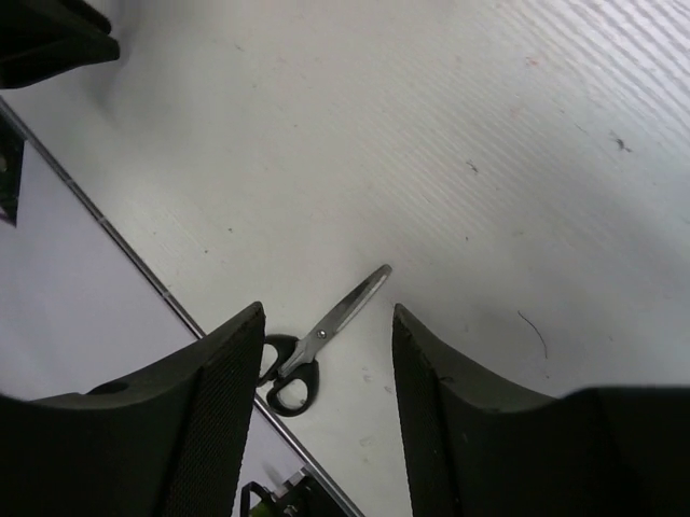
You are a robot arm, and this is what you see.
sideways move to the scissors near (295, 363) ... 0.03 m left
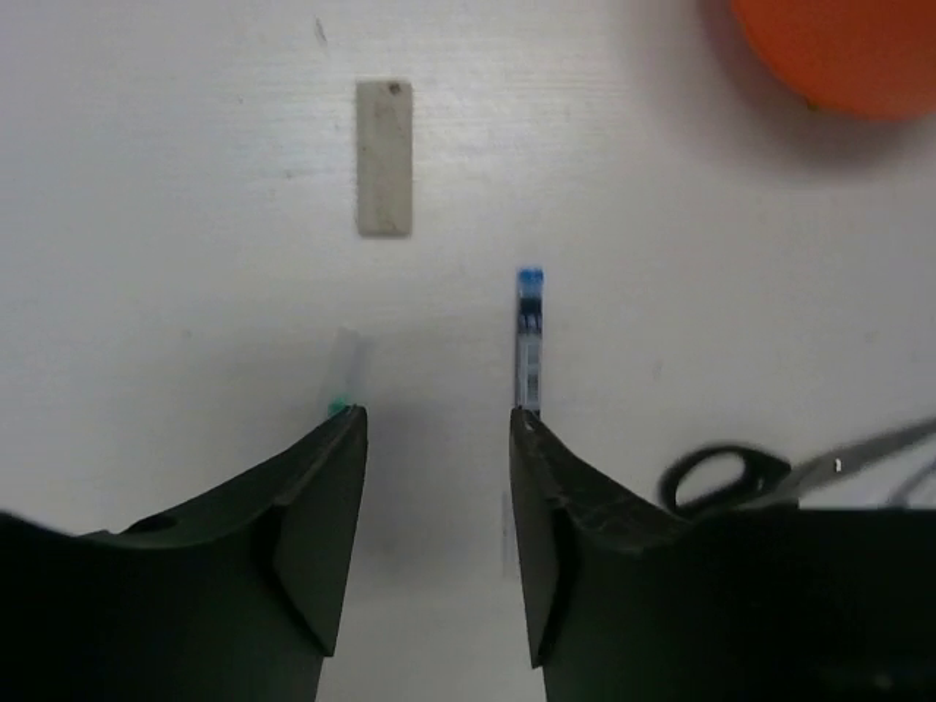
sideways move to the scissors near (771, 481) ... 0.15 m right
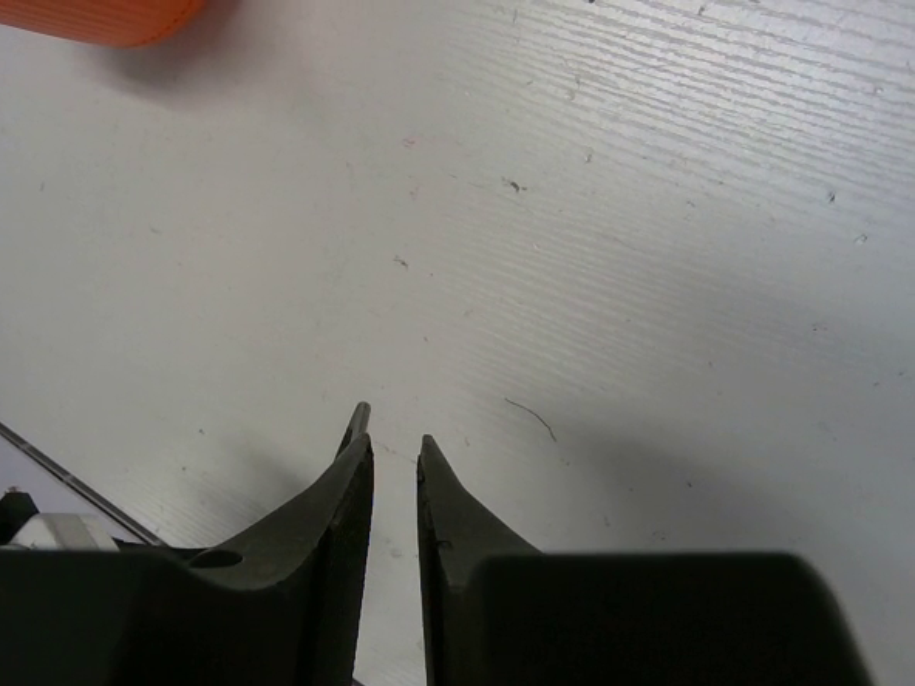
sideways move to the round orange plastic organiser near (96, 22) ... 0.13 m left
